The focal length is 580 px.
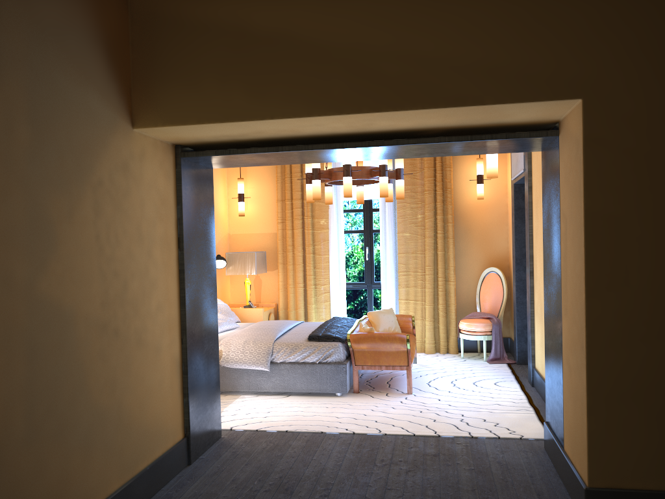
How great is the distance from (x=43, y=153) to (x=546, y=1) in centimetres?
257

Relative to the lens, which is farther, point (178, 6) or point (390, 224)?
point (390, 224)

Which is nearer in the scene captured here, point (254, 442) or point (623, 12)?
point (623, 12)

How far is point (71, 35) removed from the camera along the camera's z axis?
111 inches

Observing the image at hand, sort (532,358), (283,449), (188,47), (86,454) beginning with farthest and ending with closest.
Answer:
(532,358)
(283,449)
(188,47)
(86,454)

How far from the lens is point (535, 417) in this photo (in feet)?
15.8

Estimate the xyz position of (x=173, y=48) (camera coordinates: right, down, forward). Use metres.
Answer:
(-0.91, -1.23, 3.31)

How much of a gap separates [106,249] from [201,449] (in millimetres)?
1804

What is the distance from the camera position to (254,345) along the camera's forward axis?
576cm

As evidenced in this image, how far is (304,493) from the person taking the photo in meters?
3.47

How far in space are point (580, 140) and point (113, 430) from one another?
2.91 m

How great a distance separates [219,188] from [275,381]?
11.0ft

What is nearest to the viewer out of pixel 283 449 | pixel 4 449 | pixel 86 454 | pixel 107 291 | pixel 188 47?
pixel 4 449

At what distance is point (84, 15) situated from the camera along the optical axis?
293 cm

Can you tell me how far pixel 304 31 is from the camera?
3178mm

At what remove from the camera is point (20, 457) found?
7.90 feet

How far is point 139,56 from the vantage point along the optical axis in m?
3.35

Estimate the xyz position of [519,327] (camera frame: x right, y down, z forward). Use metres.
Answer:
(2.24, 0.78, 6.88)

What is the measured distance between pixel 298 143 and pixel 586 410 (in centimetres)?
245

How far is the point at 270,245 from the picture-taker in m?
8.22

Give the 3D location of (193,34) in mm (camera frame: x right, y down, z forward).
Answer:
(-793, -1296, 3291)

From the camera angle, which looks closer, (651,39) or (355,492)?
(651,39)

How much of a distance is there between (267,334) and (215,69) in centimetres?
328
